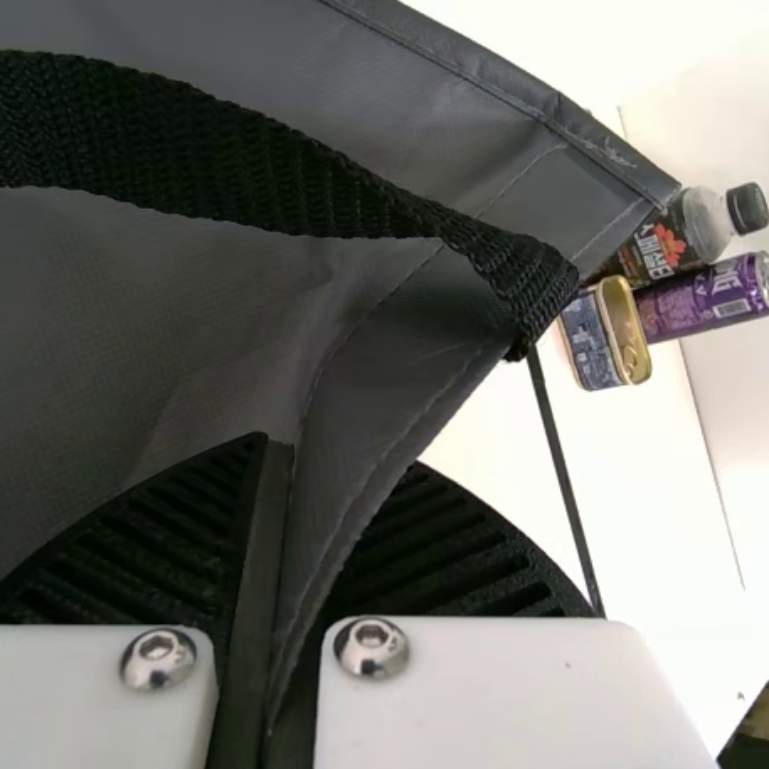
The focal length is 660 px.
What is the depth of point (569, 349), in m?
0.573
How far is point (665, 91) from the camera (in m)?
0.710
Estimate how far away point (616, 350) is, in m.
0.549
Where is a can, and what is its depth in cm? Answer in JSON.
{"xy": [737, 290], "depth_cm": 51.9}
